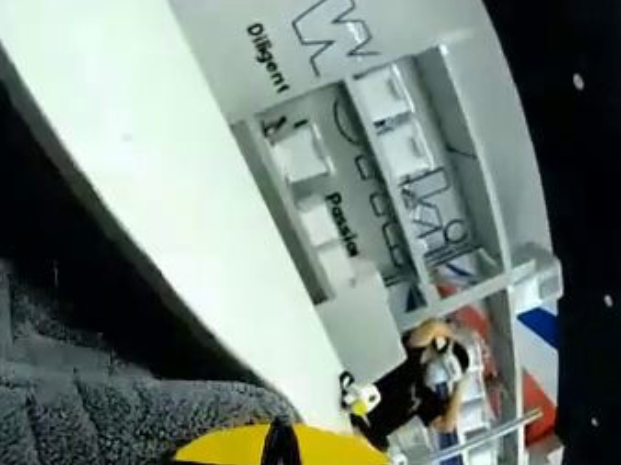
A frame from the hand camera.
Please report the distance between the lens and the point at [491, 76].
roughly 2487mm
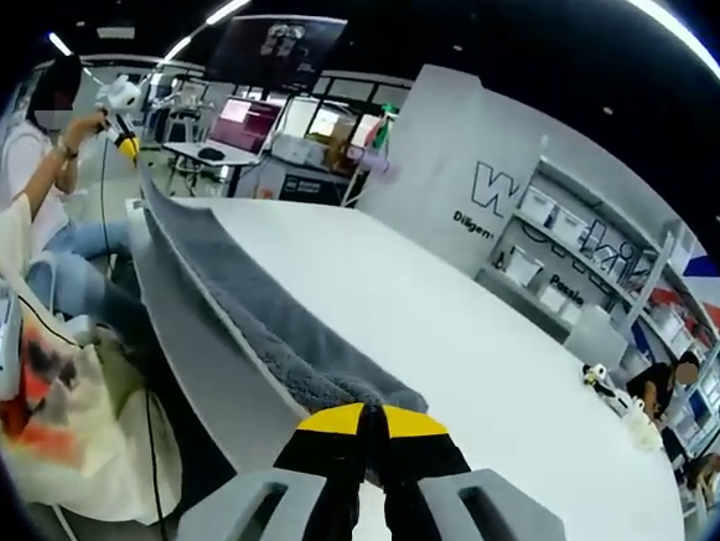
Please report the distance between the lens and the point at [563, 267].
roughly 2128mm
